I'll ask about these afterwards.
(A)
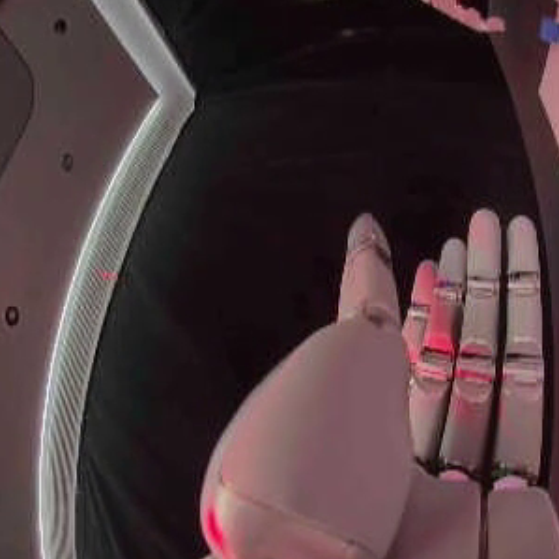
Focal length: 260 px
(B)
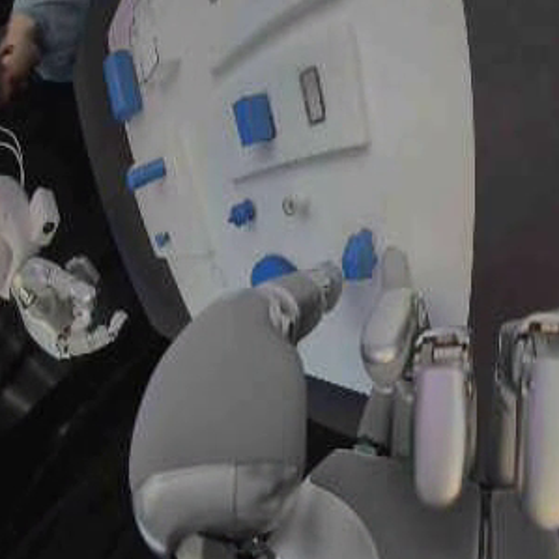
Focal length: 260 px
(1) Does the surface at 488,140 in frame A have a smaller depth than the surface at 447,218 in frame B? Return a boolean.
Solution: false
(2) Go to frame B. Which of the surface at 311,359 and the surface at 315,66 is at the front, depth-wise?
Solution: surface at 315,66
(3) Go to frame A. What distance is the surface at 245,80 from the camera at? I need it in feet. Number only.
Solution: 4.4
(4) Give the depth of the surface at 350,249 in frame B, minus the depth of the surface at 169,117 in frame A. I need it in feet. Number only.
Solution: -4.2
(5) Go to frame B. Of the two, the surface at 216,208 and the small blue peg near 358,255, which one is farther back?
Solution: surface at 216,208
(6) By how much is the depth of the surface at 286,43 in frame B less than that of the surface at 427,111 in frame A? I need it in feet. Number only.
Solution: 2.1
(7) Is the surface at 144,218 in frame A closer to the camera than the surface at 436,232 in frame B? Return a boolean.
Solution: false
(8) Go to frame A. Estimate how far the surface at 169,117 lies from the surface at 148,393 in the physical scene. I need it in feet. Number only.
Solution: 4.1
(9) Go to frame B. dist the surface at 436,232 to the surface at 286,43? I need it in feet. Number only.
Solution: 0.4
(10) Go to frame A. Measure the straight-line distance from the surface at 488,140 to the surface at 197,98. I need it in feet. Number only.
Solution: 5.4
